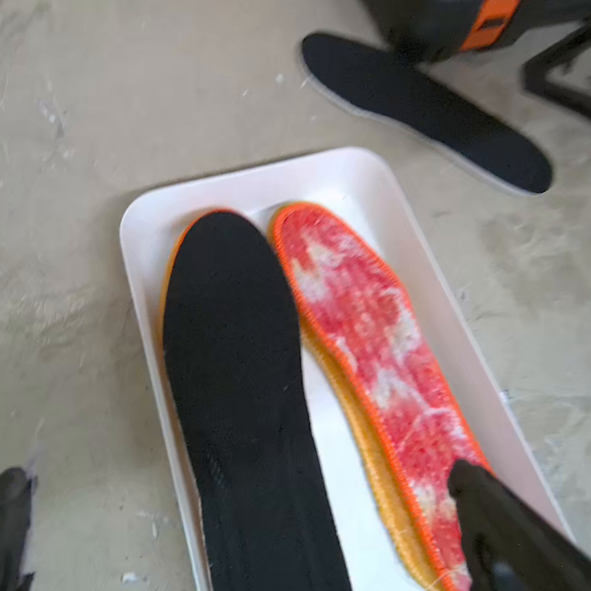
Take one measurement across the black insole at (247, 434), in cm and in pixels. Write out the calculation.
Real size ≈ 6.7 cm
Opposite edges: (186, 446), (309, 422)
Apparent size = √((309 − 186)² + (446 − 422)²) = 125 px
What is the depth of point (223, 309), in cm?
25.4
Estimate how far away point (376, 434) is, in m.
0.26
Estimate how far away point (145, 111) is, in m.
0.35
